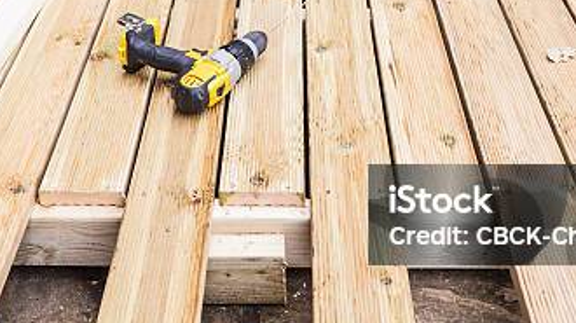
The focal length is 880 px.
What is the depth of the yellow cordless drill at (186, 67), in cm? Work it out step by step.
Endpoints: (117, 23), (267, 44)
Physical size ≈ 32.5 cm
Apparent size = √((267 − 117)² + (44 − 23)²) = 151 px
Distance from the camera = focal length × physical size ÷ apparent size = 880 × 32.5 ÷ 151 = 189.4 cm
